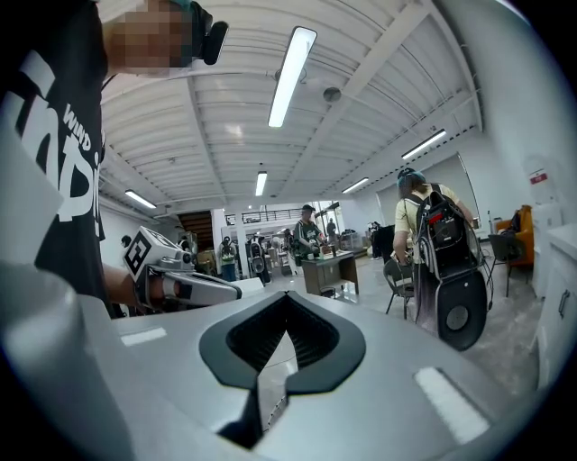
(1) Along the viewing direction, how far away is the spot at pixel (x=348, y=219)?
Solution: about 15.8 ft
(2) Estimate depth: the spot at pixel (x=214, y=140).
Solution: about 5.9 ft
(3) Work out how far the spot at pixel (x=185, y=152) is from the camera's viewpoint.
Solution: about 6.1 ft
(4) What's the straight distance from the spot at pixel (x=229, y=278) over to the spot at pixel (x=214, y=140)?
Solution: about 10.5 ft
